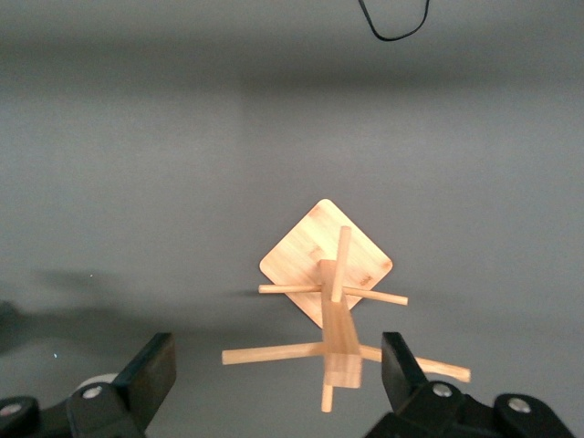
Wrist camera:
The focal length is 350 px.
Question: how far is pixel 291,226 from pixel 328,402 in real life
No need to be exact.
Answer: 0.30 m.

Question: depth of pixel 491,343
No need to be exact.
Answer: 0.59 m.

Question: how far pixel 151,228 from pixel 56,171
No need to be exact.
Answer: 0.19 m.

